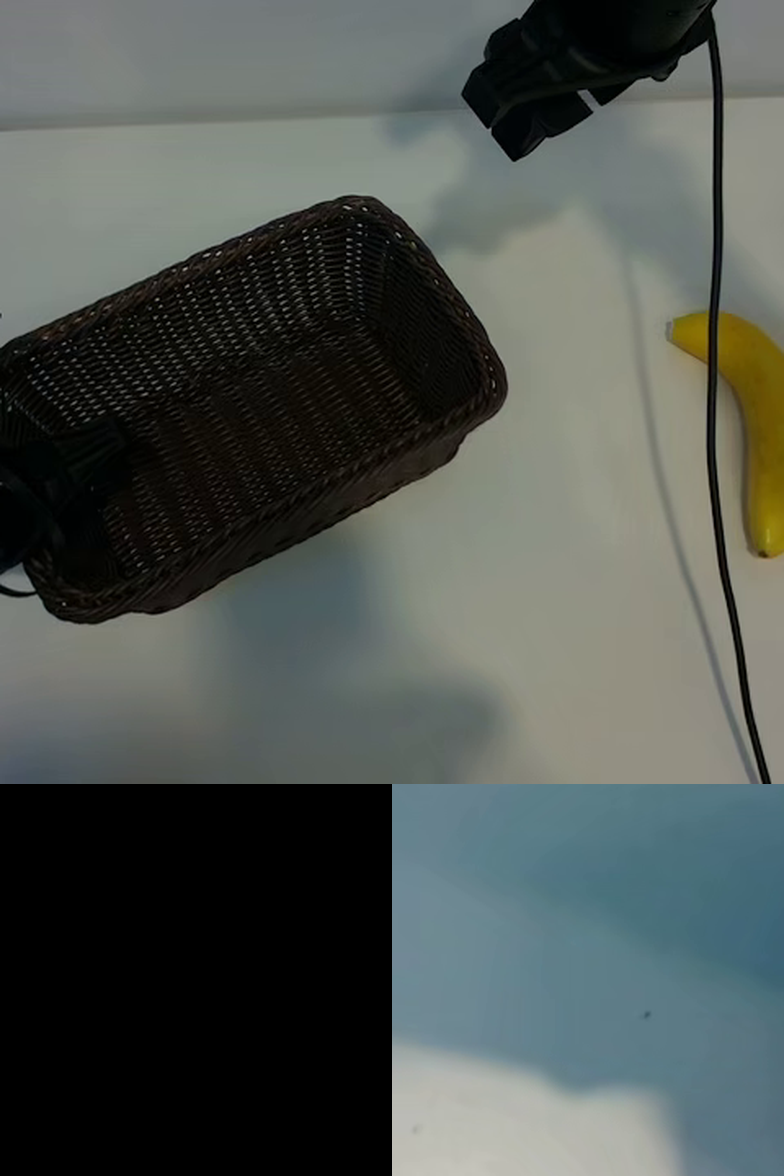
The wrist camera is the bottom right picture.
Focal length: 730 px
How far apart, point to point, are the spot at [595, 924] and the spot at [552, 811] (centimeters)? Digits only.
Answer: 2.2
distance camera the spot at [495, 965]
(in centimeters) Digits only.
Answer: 13.0
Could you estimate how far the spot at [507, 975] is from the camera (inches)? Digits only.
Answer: 5.1
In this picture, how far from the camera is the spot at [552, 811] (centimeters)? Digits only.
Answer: 12.8
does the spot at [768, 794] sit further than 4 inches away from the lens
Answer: Yes
